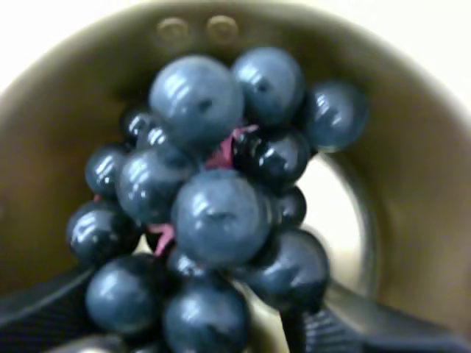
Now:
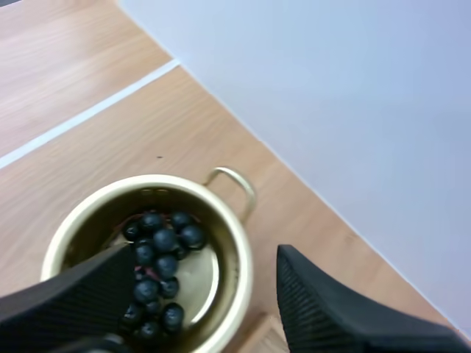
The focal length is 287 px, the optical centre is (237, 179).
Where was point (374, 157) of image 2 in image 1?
out of view
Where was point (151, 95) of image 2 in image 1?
out of view
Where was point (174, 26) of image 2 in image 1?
out of view
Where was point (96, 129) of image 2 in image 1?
out of view
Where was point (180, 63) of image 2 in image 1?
out of view
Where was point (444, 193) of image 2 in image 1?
out of view
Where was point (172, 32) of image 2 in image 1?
out of view
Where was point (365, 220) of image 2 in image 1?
out of view
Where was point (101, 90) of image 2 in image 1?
out of view
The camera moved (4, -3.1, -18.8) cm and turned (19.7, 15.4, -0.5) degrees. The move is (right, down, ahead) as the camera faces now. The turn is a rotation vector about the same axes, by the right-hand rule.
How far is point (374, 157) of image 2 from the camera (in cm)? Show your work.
Match in image 1: out of view, so can't triangulate
Depth ≈ 25.9 cm
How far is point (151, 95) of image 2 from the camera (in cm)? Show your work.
Match in image 1: out of view, so can't triangulate
Depth ≈ 38.5 cm
